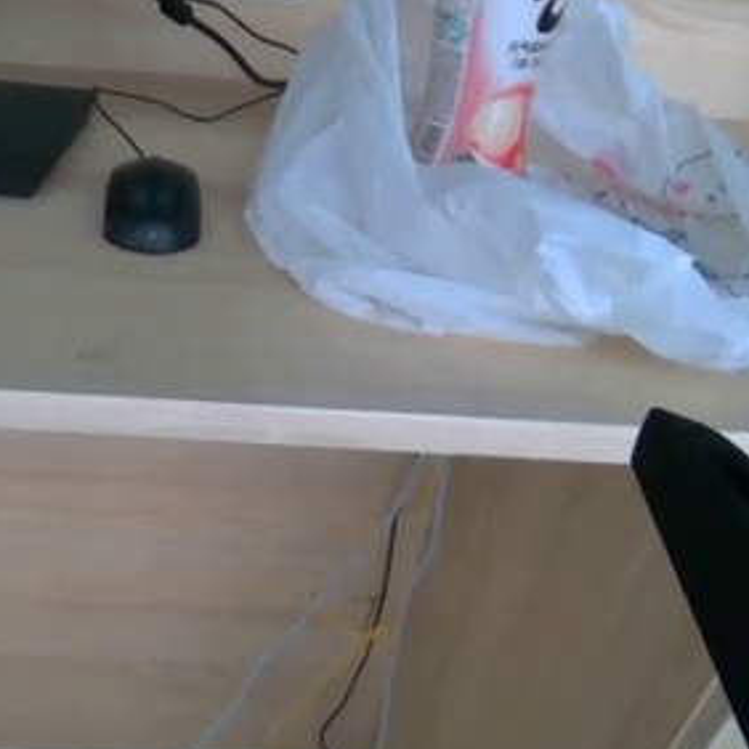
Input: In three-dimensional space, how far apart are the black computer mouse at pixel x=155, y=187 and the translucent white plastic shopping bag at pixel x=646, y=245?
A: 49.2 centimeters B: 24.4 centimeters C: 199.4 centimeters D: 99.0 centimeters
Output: B
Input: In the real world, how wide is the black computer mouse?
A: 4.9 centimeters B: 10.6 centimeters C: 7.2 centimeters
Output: A
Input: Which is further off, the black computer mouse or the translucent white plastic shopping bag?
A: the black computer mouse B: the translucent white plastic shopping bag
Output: A
